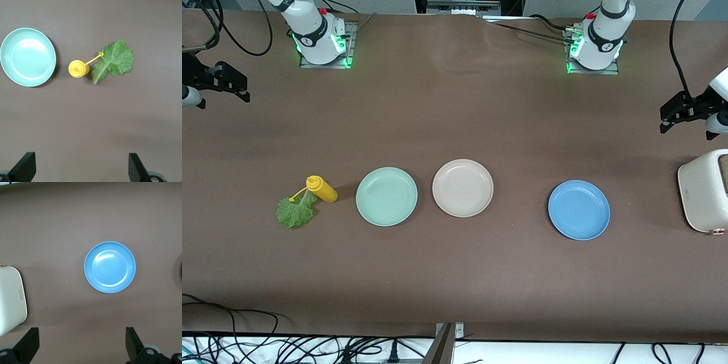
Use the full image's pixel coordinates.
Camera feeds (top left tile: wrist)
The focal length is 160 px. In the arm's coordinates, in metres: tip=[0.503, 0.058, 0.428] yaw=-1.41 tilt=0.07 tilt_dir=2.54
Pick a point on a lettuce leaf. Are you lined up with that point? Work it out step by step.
Lettuce leaf: pixel (113, 62)
Spot straight below the gripper: (95, 96)
Gap right in the image ≈ 0.064 m
Gap up in the image ≈ 0.120 m
Image right, in the arm's axes = (cos(yaw), sin(yaw)) = (cos(-1.41), sin(-1.41)) = (0.160, -0.987)
Image up, in the arm's axes = (-sin(yaw), cos(yaw)) = (0.987, 0.160)
Move = gap right × image right + gap up × image up = 0.064 × (0.160, -0.987) + 0.120 × (0.987, 0.160) = (0.129, -0.044) m
Target = tip + move = (0.503, 0.058) + (0.129, -0.044) = (0.632, 0.014) m
Distance to move = √(0.129² + (-0.044)²) = 0.136 m
Lined up (within 0.02 m)? 0.136 ≥ 0.02, so no
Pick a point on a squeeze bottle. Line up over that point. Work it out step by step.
Squeeze bottle: pixel (77, 69)
Spot straight below the gripper: (95, 96)
Gap right in the image ≈ -0.042 m
Gap up in the image ≈ 0.096 m
Image right, in the arm's axes = (cos(yaw), sin(yaw)) = (cos(-1.41), sin(-1.41)) = (0.160, -0.987)
Image up, in the arm's axes = (-sin(yaw), cos(yaw)) = (0.987, 0.160)
Move = gap right × image right + gap up × image up = -0.042 × (0.160, -0.987) + 0.096 × (0.987, 0.160) = (0.088, 0.057) m
Target = tip + move = (0.503, 0.058) + (0.088, 0.057) = (0.591, 0.115) m
Distance to move = √(0.088² + 0.057²) = 0.105 m
Lined up to begin with (within 0.02 m)? 0.105 ≥ 0.02, so no
